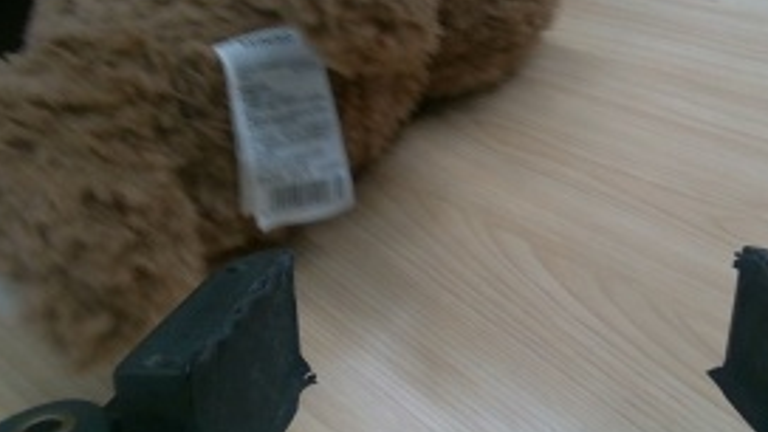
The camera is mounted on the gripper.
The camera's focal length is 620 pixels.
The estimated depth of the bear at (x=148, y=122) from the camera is 19.6 cm.
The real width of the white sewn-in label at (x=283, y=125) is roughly 3.6 cm.
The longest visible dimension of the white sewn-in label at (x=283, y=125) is 6.6 cm.
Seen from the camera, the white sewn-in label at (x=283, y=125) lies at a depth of 20.8 cm.
